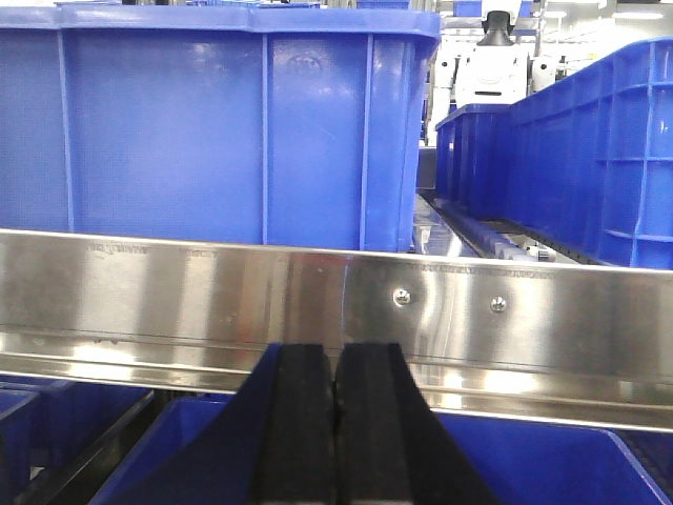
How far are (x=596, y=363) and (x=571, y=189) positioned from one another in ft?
0.688

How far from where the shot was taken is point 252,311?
33.2 cm

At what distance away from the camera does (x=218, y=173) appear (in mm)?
344

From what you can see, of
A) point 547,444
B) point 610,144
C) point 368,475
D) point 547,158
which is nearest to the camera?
point 368,475

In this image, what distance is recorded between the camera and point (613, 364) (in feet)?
1.019

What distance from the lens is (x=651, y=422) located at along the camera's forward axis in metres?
0.312

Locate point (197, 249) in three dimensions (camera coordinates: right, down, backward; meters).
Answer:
(-0.082, 0.014, -0.335)

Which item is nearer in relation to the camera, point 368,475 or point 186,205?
point 368,475

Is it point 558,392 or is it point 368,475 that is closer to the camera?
point 368,475

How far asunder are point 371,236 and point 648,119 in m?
0.203

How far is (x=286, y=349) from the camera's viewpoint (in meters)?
0.111

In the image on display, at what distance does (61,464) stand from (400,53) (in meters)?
0.806

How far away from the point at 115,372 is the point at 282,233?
14.5 centimetres

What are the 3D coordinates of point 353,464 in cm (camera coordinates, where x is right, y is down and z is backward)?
(0.4, 3.4, -7.5)

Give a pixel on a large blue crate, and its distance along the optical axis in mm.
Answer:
(210, 117), 338 mm

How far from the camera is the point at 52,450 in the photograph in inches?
31.31

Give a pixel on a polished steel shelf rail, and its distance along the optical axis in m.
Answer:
(504, 316), 0.315 m

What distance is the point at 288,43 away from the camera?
0.318 metres

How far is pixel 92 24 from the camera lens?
319mm
